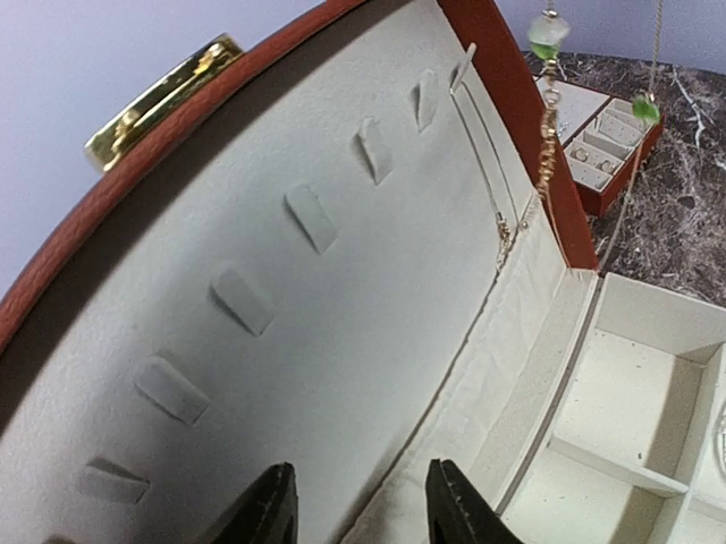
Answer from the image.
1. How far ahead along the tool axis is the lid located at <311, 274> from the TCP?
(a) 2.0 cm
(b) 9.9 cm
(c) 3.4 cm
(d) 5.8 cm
(a) 2.0 cm
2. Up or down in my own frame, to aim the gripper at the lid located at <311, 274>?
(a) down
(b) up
(b) up
